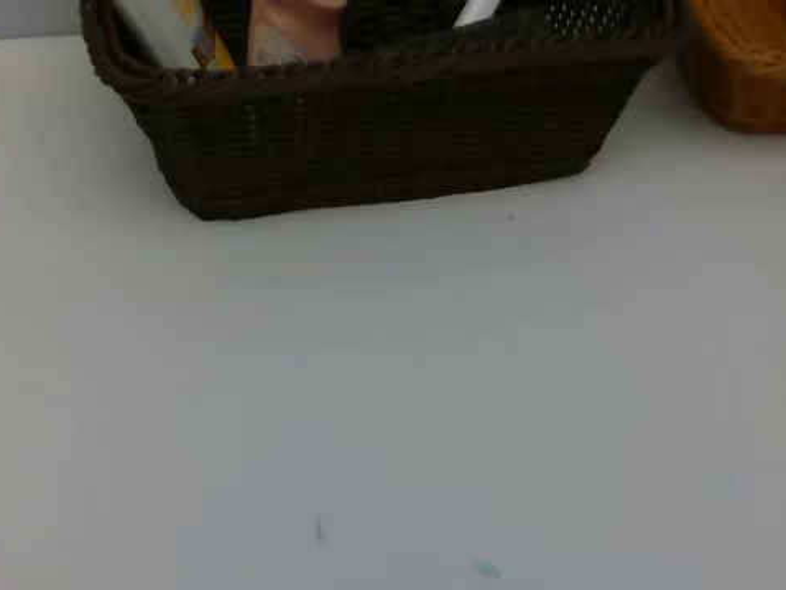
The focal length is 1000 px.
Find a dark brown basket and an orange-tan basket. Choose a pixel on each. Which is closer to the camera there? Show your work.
Dark brown basket: at (365, 127), depth ~ 39.2 cm
Orange-tan basket: at (760, 73), depth ~ 44.0 cm
Depths: 39.2 < 44.0
Closer: dark brown basket
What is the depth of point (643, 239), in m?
0.44
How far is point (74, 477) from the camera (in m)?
0.34
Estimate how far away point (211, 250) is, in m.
0.42
